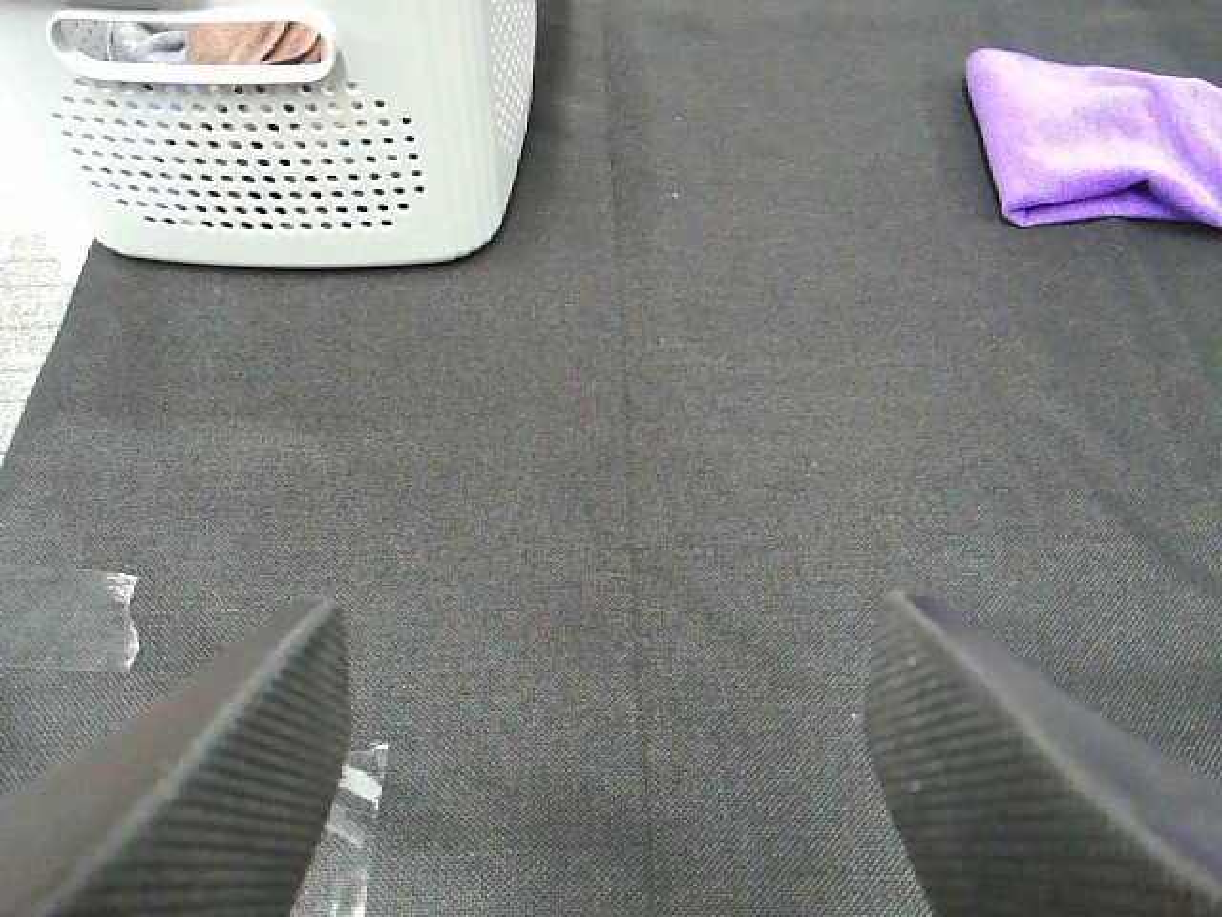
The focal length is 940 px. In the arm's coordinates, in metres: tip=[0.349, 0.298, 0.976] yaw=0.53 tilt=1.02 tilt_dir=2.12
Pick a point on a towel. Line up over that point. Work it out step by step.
Towel: pixel (218, 42)
Going straight down, the gripper lands: below the image
Gap right in the image ~ -0.146 m
Gap up in the image ~ 0.278 m
Image right, in the arm's axes = (cos(yaw), sin(yaw)) = (cos(0.53), sin(0.53)) = (0.863, 0.506)
Image up, in the arm's axes = (-sin(yaw), cos(yaw)) = (-0.506, 0.863)
Move = gap right * image right + gap up * image up = -0.146 * (0.863, 0.506) + 0.278 * (-0.506, 0.863) = (-0.267, 0.166) m
Target = tip + move = (0.349, 0.298) + (-0.267, 0.166) = (0.082, 0.464) m
Length of the move = sqrt((-0.267)**2 + 0.166**2) = 0.314 m
Lined up already (within 0.02 m)? 0.314 >= 0.02, so no
